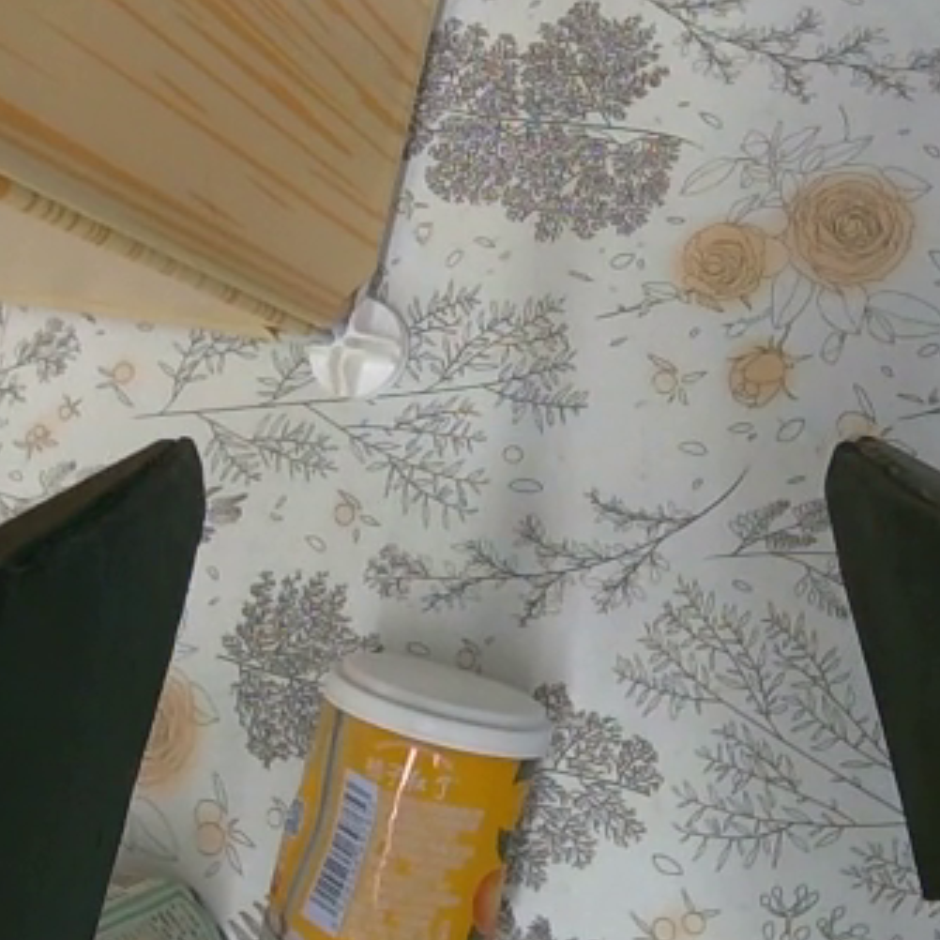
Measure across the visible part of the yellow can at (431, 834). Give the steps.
Physical size ~ 5.8 cm
Opposite edges: (298, 798), (504, 855)
Size in pixels = sqrt((504 - 298)**2 + (855 - 798)**2) = 214 px
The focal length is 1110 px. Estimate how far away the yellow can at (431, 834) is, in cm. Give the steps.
Depth = focal length * physical size / size in pixels = 1110 * 5.8 / 214 = 30.1 cm
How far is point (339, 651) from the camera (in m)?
0.365
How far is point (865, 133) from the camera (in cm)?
36.0
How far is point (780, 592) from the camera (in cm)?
33.2
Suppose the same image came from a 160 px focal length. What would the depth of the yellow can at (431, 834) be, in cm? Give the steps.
Depth = focal length * physical size / size in pixels = 160 * 5.8 / 214 = 4.3 cm
